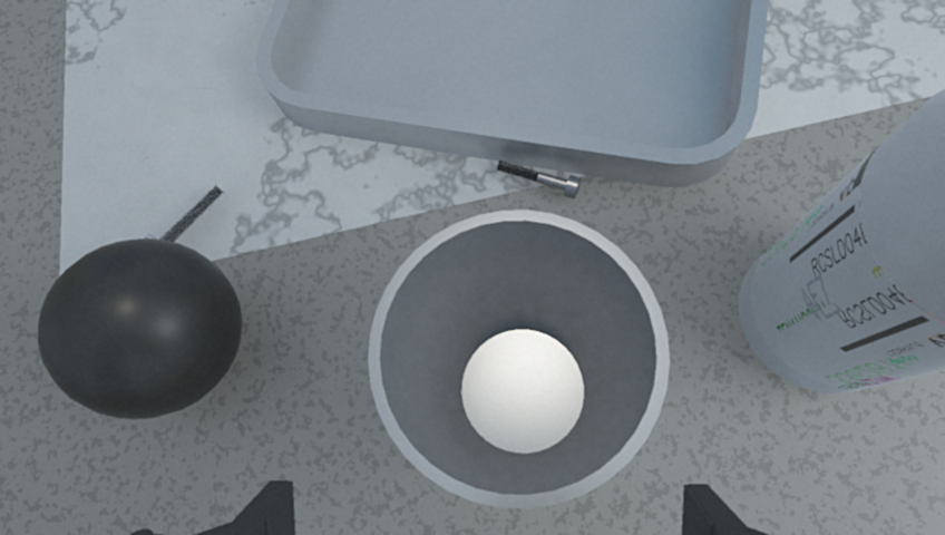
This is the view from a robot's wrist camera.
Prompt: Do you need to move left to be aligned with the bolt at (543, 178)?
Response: No

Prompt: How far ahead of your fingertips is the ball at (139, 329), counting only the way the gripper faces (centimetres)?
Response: 5.3 cm

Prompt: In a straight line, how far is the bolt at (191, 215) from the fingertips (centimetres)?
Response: 19.4 cm

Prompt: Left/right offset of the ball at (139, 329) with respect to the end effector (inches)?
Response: Left 4.4 in

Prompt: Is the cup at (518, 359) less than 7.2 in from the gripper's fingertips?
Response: Yes

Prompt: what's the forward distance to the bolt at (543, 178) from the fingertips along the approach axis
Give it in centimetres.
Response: 12.6 cm

